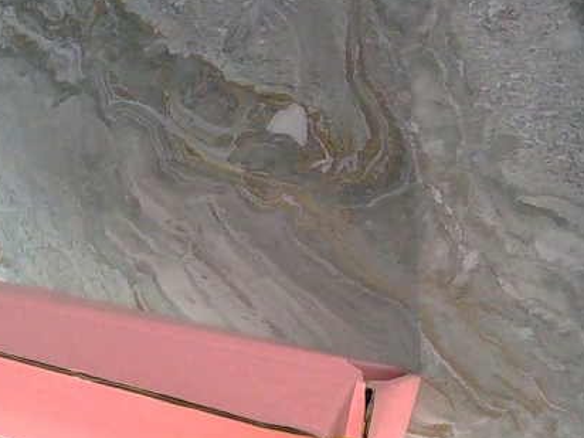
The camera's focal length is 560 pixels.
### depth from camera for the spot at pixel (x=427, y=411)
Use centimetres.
21.5 centimeters

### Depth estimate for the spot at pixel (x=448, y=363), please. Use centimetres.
21.8 centimeters

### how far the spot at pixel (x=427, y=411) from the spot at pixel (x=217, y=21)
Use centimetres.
21.5 centimeters

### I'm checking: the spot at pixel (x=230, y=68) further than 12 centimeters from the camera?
yes

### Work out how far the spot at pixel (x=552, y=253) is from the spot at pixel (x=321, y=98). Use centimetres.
12.4 centimeters

